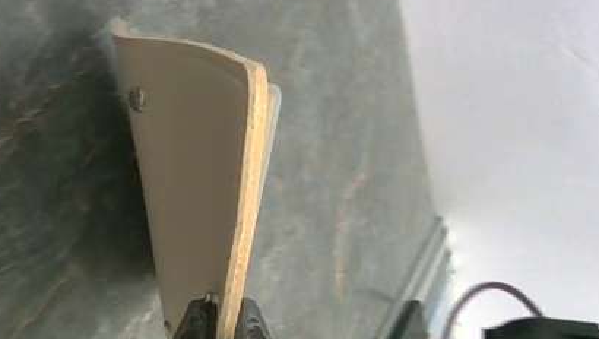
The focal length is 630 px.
distance from camera to the point at (552, 133)?
About 71.4cm

Camera-to-point at (365, 142) range?
About 53.0cm

What's the range from the camera to the point at (569, 12)?
About 68.3cm

From the camera, how far is the point at (583, 202)?
About 72.2cm

